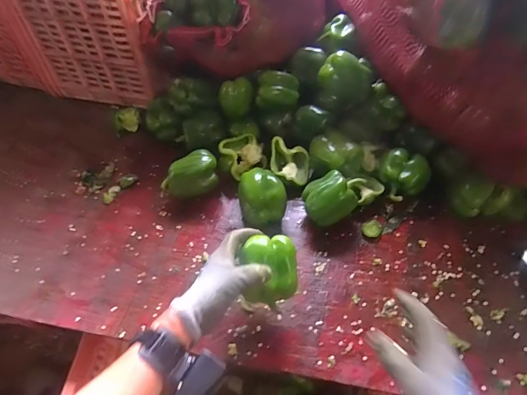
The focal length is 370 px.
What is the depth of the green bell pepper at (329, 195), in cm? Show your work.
Edge pixels: (307, 216), (353, 190)
True size ≈ 8.9 cm
Size in the image = √((353 - 307)² + (216 - 190)²) = 53 px
Depth = focal length × true size / size in the image = 370 × 8.9 / 53 = 62.1 cm
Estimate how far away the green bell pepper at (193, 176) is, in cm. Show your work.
Edge pixels: (162, 182), (218, 182)
True size ≈ 10.2 cm
Size in the image = 218 - 162 = 56 px
Depth = focal length × true size / size in the image = 370 × 10.2 / 56 = 67.4 cm
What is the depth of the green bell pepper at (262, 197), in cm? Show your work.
Edge pixels: (260, 167), (260, 228)
True size ≈ 10.1 cm
Size in the image = 228 - 167 = 61 px
Depth = focal length × true size / size in the image = 370 × 10.1 / 61 = 61.3 cm
